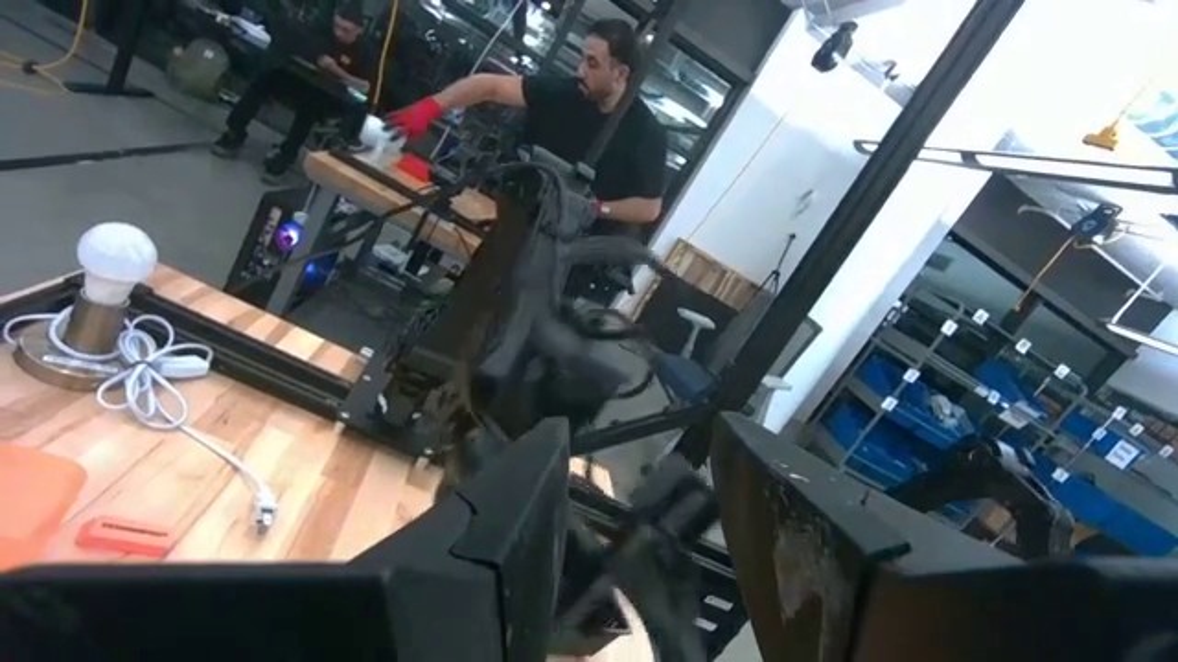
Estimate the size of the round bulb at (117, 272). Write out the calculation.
Physical span ≈ 7.7 cm
Endpoints: (117, 223), (117, 304)
Span in pixels = 304 − 223 = 81 px
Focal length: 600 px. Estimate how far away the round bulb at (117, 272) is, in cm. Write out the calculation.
Distance = focal length × physical span / span in pixels = 600 × 7.7 / 81 = 57.0 cm
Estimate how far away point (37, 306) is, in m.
0.602
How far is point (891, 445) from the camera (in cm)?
464.7
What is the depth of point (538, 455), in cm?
8.6
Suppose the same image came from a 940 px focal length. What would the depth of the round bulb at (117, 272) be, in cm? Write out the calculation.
Distance = focal length × physical span / span in pixels = 940 × 7.7 / 81 = 89.4 cm
